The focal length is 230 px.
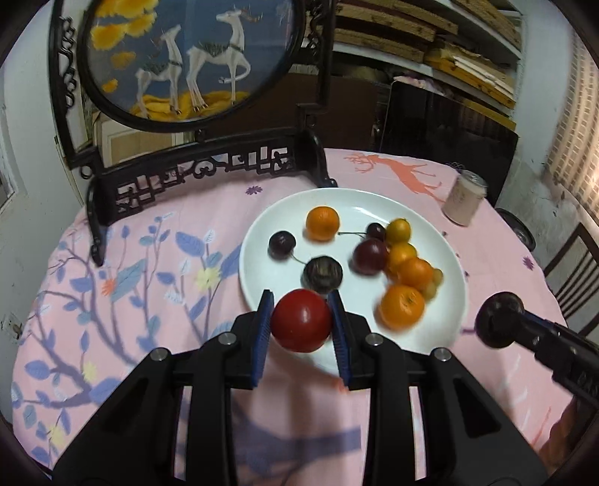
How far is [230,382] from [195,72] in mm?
315

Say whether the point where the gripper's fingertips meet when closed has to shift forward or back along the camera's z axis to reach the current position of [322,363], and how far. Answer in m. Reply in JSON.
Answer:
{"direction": "forward", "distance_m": 0.020}

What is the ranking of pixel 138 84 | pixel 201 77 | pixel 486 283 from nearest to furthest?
pixel 138 84
pixel 201 77
pixel 486 283

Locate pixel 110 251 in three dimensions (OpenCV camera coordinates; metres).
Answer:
(-0.263, 0.021, 0.240)

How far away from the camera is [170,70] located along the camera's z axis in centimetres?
19.3

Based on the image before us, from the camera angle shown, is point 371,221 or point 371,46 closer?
point 371,221

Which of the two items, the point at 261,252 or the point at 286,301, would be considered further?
the point at 261,252

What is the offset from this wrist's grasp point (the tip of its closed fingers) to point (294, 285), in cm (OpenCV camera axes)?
(-0.5, 1.5, 10.2)

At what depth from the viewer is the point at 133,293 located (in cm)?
20.4

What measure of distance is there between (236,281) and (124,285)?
0.470 ft

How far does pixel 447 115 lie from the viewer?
2.820 ft

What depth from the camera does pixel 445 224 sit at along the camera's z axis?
0.348m

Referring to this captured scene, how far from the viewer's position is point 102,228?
245mm

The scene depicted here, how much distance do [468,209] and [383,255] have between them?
23.6 centimetres

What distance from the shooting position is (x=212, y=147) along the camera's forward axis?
295 mm

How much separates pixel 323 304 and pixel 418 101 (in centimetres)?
110.2

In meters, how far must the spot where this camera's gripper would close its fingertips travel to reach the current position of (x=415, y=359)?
0.076

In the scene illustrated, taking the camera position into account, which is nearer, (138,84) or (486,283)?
(138,84)

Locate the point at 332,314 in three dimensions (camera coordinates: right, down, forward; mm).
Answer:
(16, 38, 107)

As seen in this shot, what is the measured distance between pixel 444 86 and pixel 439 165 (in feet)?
2.797

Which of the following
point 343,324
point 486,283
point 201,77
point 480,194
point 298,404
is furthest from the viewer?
point 480,194

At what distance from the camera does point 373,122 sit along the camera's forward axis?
0.960 meters

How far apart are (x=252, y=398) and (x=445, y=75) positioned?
1.413 metres

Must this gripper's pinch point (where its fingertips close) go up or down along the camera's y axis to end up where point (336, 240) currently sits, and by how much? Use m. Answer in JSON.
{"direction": "up", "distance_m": 0.031}

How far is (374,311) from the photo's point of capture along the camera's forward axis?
0.711ft

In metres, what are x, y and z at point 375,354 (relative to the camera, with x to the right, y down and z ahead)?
(0.027, 0.041, 0.070)

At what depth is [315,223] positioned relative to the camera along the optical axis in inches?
10.27
